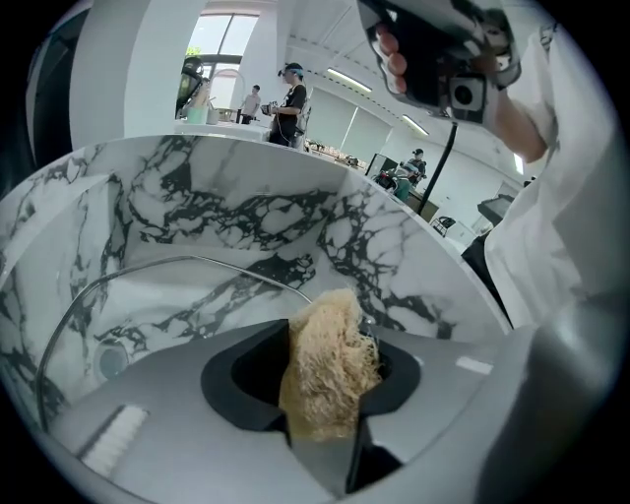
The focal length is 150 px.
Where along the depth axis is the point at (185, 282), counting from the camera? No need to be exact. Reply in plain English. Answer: By my estimate, the point at (185, 282) is 0.16 m from the camera.
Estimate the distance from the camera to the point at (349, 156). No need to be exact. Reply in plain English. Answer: Seen from the camera, the point at (349, 156) lies at a depth of 4.40 m.
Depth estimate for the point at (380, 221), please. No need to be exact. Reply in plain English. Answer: The camera sees the point at (380, 221) at a depth of 0.12 m.
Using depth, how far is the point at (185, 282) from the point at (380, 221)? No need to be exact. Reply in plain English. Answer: The point at (185, 282) and the point at (380, 221) are 0.24 m apart.
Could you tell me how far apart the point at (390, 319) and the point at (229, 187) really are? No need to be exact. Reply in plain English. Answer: The distance from the point at (390, 319) to the point at (229, 187) is 0.22 m.
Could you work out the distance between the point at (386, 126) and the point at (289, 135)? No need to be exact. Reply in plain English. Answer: A string stretched from the point at (386, 126) to the point at (289, 135) would measure 4.74 m.
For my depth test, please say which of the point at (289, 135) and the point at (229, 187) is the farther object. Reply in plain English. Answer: Of the point at (289, 135) and the point at (229, 187), the one with the larger depth is the point at (289, 135).
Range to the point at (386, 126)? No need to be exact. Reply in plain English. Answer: The depth at the point at (386, 126) is 3.97 m.
